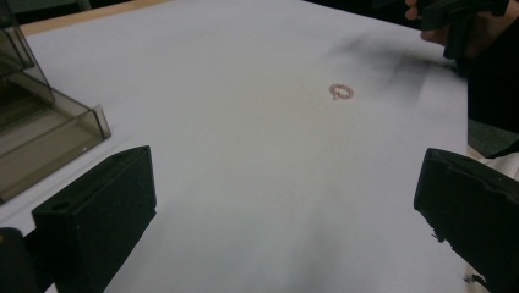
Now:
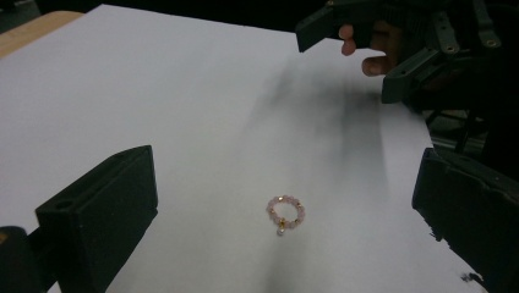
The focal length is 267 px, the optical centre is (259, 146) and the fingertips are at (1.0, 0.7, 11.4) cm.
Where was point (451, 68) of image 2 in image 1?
[475, 11]
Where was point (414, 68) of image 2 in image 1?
[446, 4]
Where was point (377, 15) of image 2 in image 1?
out of view
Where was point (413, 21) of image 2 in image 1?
out of view
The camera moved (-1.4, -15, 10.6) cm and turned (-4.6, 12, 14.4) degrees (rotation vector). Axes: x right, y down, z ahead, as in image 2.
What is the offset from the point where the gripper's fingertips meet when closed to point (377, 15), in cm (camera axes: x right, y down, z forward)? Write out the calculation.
Match in image 1: out of view, so can't triangulate
Estimated depth ≈ 22.9 cm
Right of the camera ≈ 10.2 cm
Down from the camera ≈ -11.5 cm
Offset = (right, down, depth) − fingertips = (10.2, -11.5, 22.9) − (1.0, 0.7, 11.4) = (9.2, -12.2, 11.5) cm
Between the fingers? no
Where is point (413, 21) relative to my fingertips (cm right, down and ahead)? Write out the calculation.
Match in image 1: out of view, so can't triangulate
Estimated depth ≈ 20.9 cm
Right of the camera ≈ 12.2 cm
Down from the camera ≈ -10.0 cm
Offset = (right, down, depth) − fingertips = (12.2, -10.0, 20.9) − (1.0, 0.7, 11.4) = (11.2, -10.7, 9.5) cm
Between the fingers? no
